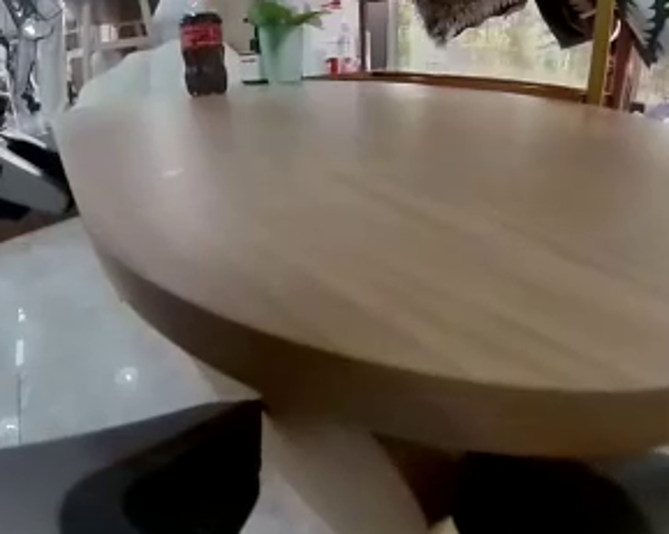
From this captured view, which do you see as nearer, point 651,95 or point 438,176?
point 438,176

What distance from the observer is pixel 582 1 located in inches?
18.69

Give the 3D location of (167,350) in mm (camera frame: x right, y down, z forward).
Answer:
(-336, 171, 672)

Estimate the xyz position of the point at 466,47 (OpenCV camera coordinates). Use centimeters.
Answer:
(46.1, -77.3, 104.9)

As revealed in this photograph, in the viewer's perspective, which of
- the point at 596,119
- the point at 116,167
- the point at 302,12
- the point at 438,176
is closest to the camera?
the point at 438,176

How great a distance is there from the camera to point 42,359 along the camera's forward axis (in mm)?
641

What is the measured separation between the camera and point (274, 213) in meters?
0.081

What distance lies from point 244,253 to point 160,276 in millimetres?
16

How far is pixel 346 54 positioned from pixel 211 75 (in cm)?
83.6

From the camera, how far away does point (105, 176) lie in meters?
0.119

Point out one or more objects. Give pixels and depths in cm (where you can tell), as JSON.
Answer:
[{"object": "small potted plant", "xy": [285, 38], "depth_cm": 51.5}, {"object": "table leg", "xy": [355, 530]}]

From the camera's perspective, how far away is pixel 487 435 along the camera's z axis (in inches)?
1.74

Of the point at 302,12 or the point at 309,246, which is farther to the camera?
the point at 302,12

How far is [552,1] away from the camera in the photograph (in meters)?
0.522

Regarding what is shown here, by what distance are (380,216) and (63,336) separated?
914 mm

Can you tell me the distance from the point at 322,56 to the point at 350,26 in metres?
0.148

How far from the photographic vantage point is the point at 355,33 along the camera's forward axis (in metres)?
1.066

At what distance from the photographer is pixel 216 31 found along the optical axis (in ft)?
1.374
